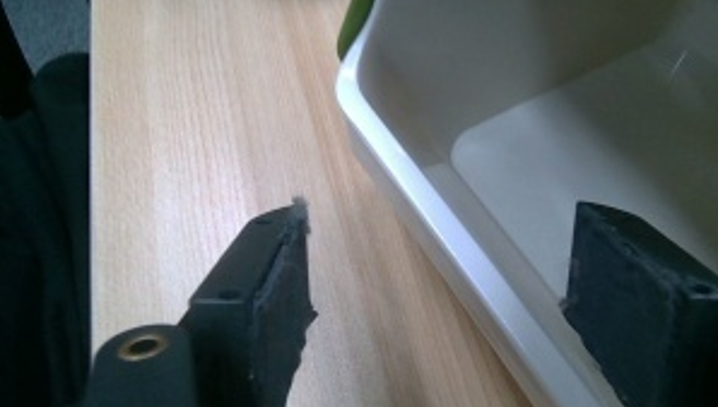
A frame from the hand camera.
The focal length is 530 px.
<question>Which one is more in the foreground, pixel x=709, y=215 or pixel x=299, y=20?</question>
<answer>pixel x=709, y=215</answer>
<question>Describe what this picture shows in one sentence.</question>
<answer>A close-up view past two dark gripper fingers shows a pale, smooth-rimmed container resting on a light wood-grain surface, with a bit of something green behind it.</answer>
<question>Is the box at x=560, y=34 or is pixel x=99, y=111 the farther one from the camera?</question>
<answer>pixel x=99, y=111</answer>
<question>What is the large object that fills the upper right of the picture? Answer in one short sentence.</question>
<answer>It is a white or pale grey open container, like a tray or bin.</answer>
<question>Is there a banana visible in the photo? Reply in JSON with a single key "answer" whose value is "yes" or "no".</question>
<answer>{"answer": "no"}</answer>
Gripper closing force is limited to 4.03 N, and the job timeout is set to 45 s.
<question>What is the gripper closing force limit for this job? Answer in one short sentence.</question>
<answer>The gripper closing force is limited to 4.03 N.</answer>
